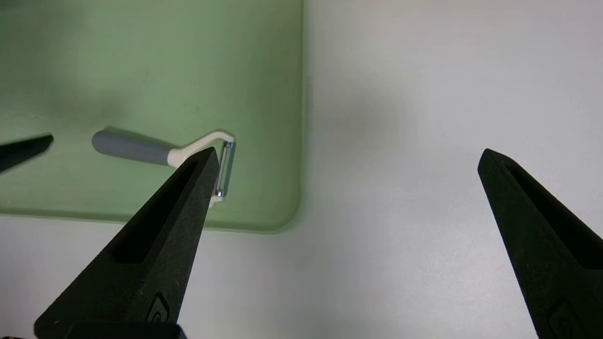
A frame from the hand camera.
Prompt: How far off is the spot at (501, 271) from whoever took this picture?
Options: 27.0 centimeters | 57.7 centimeters
Response: 27.0 centimeters

Prompt: Identify whichever of the spot at (22, 70) and the spot at (507, 137) lies farther from the camera.
Options: the spot at (507, 137) | the spot at (22, 70)
Response: the spot at (22, 70)

Prompt: Any idea how far the spot at (22, 70) is from the spot at (501, 271)?
Options: 52.0 centimeters | 105.6 centimeters | 25.6 centimeters
Response: 52.0 centimeters

Prompt: Find the depth of the spot at (589, 171).
Options: 25.4 centimeters | 49.4 centimeters
Response: 25.4 centimeters

Prompt: How far off is the spot at (60, 275) from whoever took this picture?
Options: 38.1 centimeters | 76.0 centimeters
Response: 38.1 centimeters

Prompt: Is the spot at (312, 292) more distant from the camera than 50 centimeters?
Options: No | Yes
Response: No

